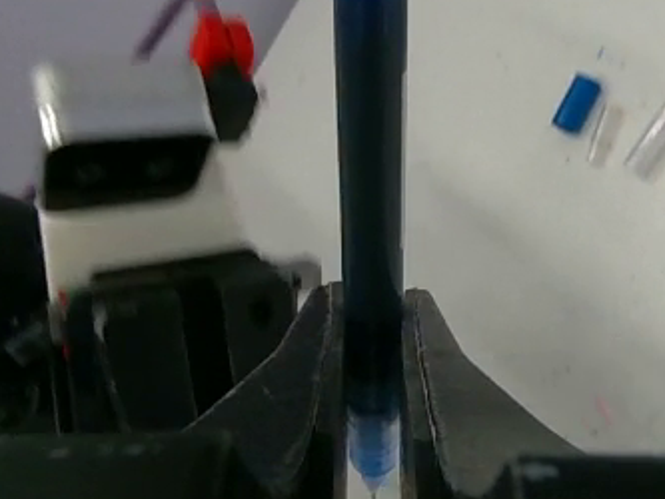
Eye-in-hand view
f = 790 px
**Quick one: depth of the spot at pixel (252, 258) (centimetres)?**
About 22.2 centimetres.

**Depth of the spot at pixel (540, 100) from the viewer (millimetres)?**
About 445 millimetres.

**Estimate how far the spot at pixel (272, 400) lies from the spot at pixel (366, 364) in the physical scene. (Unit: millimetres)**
About 41 millimetres.

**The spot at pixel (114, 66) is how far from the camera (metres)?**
About 0.188 metres.

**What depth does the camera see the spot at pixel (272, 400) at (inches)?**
About 3.6 inches.

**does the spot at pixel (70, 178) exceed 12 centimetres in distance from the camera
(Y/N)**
Y.

